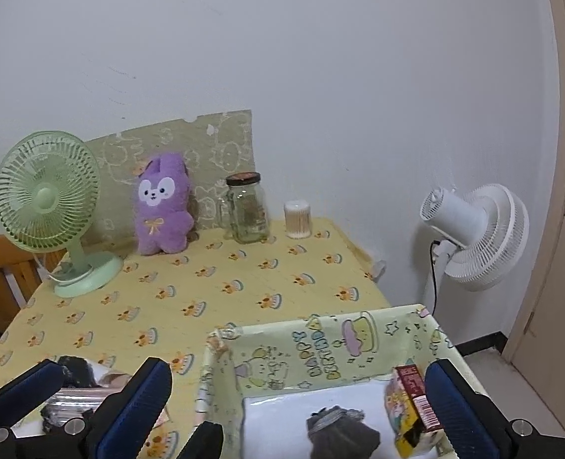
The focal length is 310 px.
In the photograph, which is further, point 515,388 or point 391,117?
point 515,388

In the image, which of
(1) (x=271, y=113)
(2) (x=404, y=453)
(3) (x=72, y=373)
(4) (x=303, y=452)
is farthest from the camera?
(1) (x=271, y=113)

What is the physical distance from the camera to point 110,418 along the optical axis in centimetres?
6.5

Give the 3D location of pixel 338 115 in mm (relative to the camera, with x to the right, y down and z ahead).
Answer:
(130, -278, 698)

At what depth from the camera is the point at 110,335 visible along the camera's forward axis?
391mm

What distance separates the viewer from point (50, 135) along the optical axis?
0.387 m

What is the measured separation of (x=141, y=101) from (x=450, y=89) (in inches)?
30.88

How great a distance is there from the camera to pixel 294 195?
75.7cm

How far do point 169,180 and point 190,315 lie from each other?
328 mm

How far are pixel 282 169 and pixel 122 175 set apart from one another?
395mm

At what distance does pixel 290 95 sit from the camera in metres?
0.668

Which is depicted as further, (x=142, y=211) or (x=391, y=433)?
(x=142, y=211)

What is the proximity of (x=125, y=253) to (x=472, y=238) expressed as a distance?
0.832m

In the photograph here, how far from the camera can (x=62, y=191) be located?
423mm

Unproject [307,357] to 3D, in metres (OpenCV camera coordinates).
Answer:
(0.022, 0.112, 0.253)

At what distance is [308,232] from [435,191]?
0.324 metres

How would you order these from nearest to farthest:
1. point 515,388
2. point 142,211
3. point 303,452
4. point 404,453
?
point 404,453
point 303,452
point 142,211
point 515,388

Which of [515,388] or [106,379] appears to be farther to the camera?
[515,388]

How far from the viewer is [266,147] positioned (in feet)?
2.317

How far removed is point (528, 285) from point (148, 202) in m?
1.363

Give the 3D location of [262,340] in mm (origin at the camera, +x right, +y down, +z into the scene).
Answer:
(-17, 93, 245)

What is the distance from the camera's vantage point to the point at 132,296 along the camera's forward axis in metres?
0.486

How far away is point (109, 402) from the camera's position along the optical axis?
0.235ft
